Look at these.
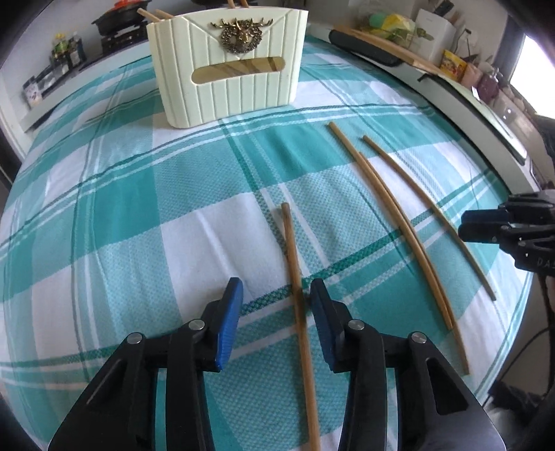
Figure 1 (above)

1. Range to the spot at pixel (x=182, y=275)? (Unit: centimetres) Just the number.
12.7
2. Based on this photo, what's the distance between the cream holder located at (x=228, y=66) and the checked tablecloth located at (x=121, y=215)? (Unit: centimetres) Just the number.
16.9
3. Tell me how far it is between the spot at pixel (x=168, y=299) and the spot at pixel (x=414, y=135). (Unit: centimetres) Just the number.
33.9
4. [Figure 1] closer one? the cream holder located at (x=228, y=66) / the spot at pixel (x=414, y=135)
cream holder located at (x=228, y=66)
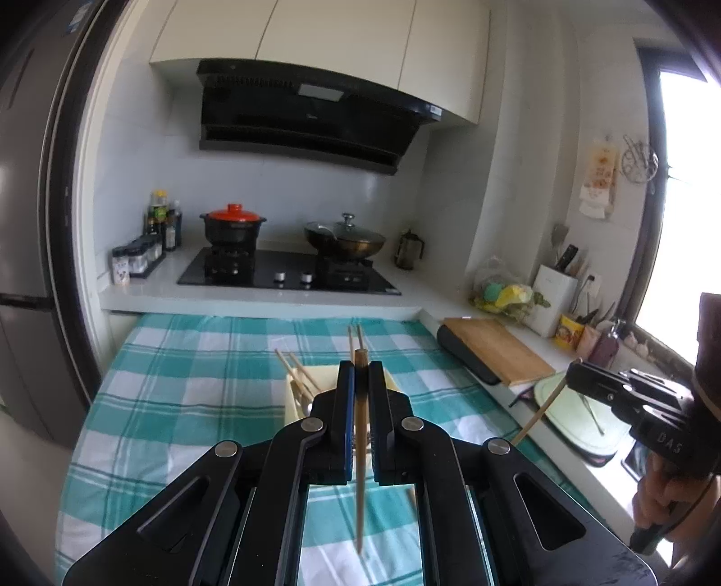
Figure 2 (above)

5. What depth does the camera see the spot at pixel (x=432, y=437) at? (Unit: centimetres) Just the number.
7.3
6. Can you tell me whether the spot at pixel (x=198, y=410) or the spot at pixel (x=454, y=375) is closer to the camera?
spot at pixel (x=198, y=410)
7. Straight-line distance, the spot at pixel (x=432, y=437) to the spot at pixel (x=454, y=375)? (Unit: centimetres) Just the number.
67.4
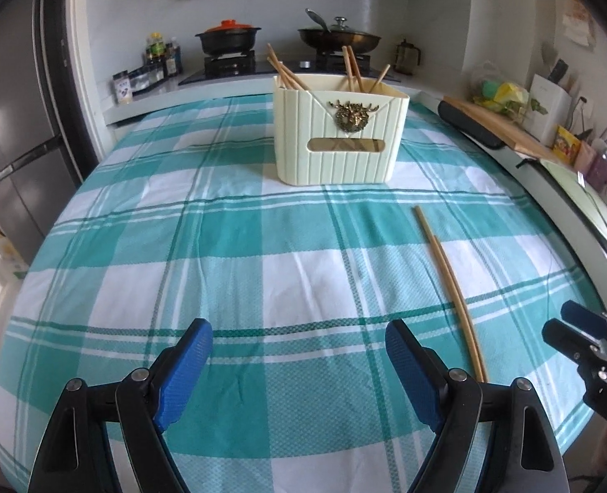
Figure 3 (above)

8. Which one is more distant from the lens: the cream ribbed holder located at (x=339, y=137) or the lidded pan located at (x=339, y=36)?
lidded pan
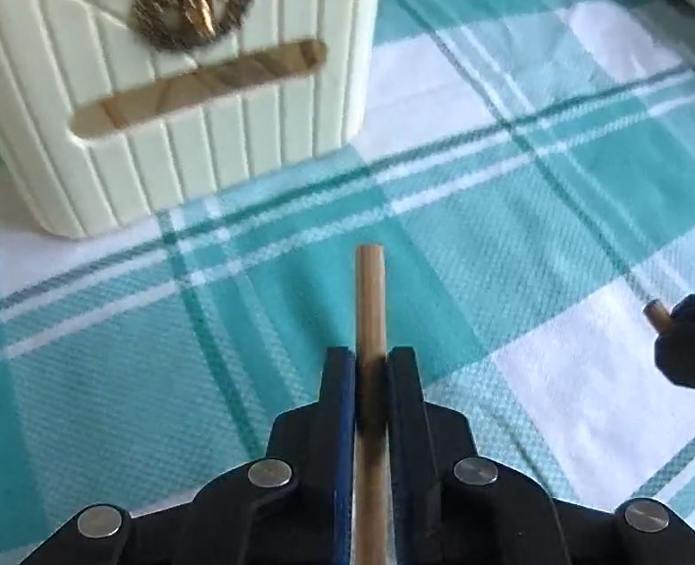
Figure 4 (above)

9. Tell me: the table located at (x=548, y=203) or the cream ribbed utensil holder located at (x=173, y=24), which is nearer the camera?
cream ribbed utensil holder
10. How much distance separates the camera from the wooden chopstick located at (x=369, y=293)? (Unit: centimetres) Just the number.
13.6
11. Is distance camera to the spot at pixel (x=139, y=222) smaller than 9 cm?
nope
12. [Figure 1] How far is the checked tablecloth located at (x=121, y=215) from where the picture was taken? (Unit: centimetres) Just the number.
14.4
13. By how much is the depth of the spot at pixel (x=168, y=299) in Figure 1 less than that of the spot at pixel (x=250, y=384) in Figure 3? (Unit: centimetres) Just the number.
4.0
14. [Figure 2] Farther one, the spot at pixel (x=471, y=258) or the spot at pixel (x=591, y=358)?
spot at pixel (x=471, y=258)
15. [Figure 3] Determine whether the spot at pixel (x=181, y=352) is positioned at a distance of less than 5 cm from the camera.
nope
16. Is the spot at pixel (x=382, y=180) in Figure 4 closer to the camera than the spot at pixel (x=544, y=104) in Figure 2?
yep
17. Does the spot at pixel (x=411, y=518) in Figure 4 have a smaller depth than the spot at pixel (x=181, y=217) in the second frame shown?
yep
